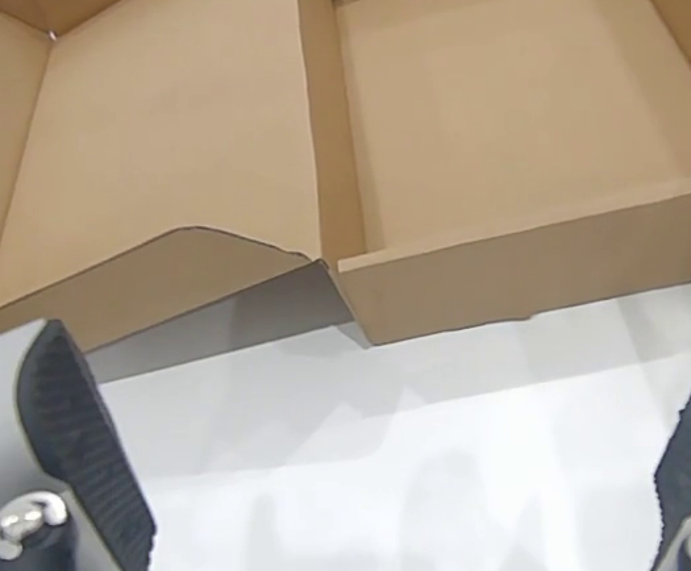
(1) Need depth of the surface at (510,353) from the camera. Use a full sentence.
Solution: The surface at (510,353) has a depth from the camera of 10.8 inches.
(2) what is the distance from camera to the surface at (460,346) minus the distance to the surface at (595,466)
Use a full sentence.
Solution: Relative to the camera, the surface at (460,346) is deeper than the surface at (595,466) by 1.6 inches.
(3) Looking at this photo, what's the depth of the surface at (492,509)? Use a full sentence.
Solution: From where the picture was taken, the surface at (492,509) is about 9.5 inches away.
(4) farther from camera: the surface at (86,490) than the surface at (173,324)? True or false?
Solution: False.
(5) Could you check if the surface at (312,250) is closer to the camera than 6 inches? True or false?
Solution: False.
(6) In three-dimensional space, how far apart are the surface at (86,490) and the surface at (460,346)? Use a full sentence.
Solution: The actual distance between the surface at (86,490) and the surface at (460,346) is close to 8.2 inches.
